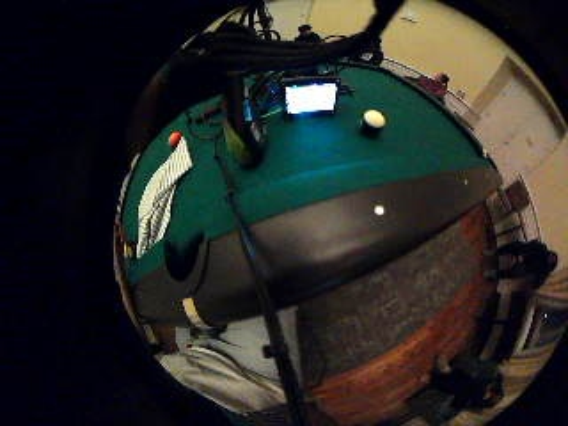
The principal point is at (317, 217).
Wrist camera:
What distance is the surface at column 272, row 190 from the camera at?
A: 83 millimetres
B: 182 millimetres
B
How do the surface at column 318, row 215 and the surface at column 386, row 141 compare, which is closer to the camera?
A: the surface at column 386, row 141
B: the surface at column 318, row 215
B
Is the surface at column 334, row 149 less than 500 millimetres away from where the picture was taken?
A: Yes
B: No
A
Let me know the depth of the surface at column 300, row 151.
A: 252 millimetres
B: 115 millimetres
A
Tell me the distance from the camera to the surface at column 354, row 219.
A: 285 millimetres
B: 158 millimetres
B
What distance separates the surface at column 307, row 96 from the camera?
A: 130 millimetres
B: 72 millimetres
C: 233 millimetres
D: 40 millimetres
C
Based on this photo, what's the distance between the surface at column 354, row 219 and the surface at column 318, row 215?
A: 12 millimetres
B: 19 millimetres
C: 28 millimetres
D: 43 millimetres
D
